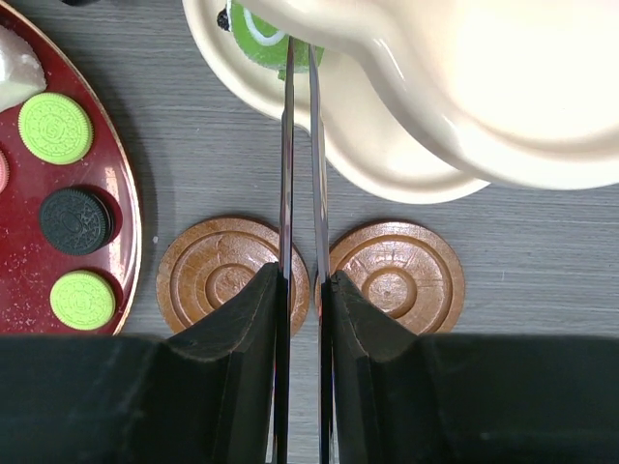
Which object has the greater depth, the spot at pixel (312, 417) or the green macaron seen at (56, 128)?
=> the spot at pixel (312, 417)
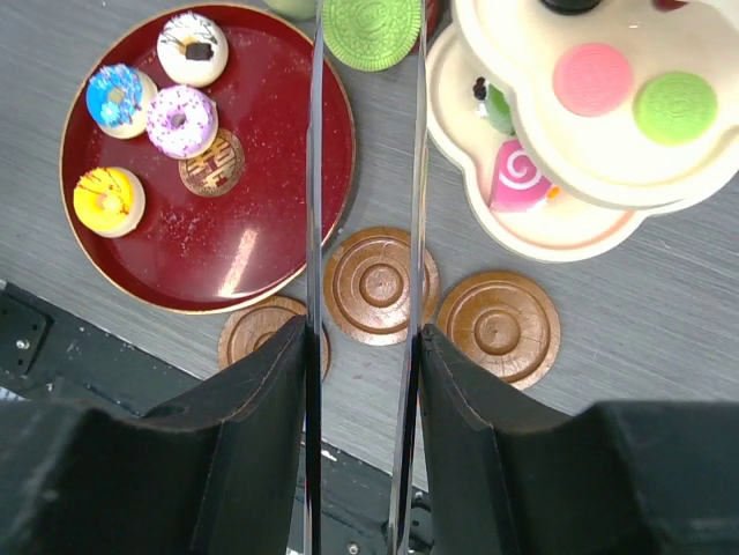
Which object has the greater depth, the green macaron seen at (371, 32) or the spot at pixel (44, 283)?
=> the spot at pixel (44, 283)
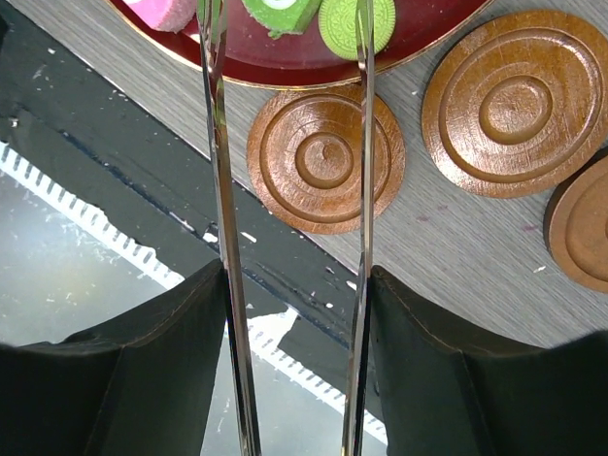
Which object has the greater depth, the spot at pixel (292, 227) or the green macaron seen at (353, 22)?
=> the spot at pixel (292, 227)
